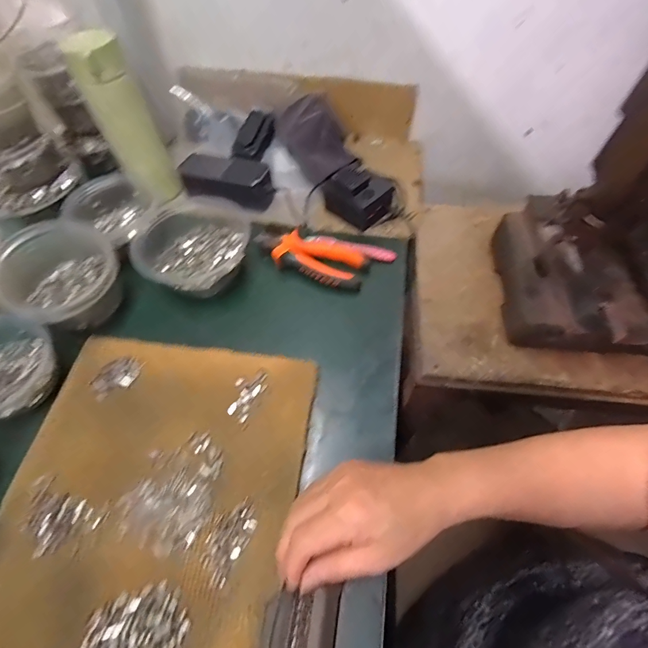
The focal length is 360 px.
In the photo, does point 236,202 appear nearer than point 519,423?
Yes

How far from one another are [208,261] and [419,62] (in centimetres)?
41.9

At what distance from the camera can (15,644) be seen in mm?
299

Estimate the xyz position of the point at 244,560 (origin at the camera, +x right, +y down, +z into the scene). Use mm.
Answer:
(-66, 196, 298)

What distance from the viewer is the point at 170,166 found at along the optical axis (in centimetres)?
51.7

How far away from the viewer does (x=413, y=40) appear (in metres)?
0.50

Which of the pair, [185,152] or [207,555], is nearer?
[207,555]

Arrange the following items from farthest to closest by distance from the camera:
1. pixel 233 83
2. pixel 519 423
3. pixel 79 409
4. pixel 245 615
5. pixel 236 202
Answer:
pixel 519 423 > pixel 233 83 > pixel 236 202 > pixel 79 409 > pixel 245 615

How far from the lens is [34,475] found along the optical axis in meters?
0.33

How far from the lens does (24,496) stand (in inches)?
12.78

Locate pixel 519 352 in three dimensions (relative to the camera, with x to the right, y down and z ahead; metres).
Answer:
(0.233, 0.034, 0.430)

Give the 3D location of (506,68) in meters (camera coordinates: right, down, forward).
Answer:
(0.301, -0.422, 0.593)

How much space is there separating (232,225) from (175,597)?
0.44 m

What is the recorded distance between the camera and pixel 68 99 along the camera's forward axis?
18.94 inches

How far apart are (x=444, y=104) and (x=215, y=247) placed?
41.8cm

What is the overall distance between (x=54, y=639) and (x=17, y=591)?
53 mm

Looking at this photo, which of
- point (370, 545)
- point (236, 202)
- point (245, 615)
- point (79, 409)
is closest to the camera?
point (370, 545)

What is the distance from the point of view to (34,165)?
44.7 centimetres

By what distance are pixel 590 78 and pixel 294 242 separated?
468 mm

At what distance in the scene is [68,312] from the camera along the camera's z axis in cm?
37.6

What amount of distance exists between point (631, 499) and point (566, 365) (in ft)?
0.58

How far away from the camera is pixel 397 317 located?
0.43 m

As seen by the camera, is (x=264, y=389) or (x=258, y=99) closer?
(x=264, y=389)
